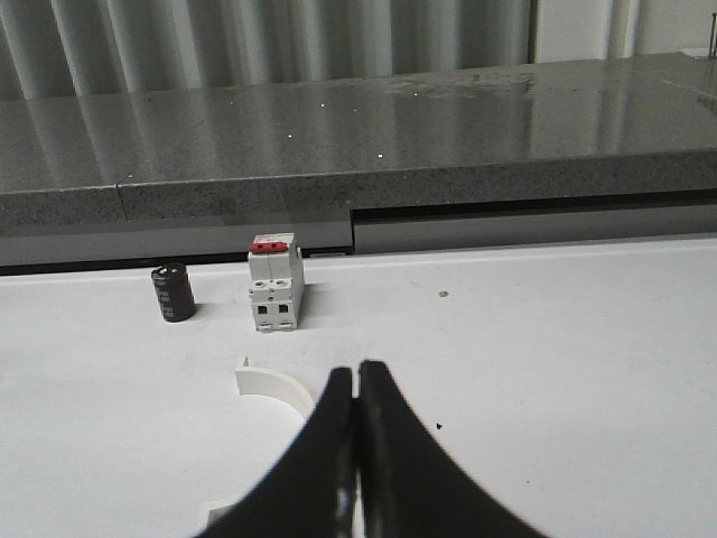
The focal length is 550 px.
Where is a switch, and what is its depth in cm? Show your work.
Pixel: (273, 287)
Edge pixels: (274, 233), (278, 329)
Apparent size = √((278 − 274)² + (329 − 233)²) = 96 px
Real size ≈ 8.4 cm
Distance = focal length × real size / apparent size = 550 × 8.4 / 96 = 48.1 cm
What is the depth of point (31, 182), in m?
0.586
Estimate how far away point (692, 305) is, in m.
0.463
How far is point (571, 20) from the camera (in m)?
1.018
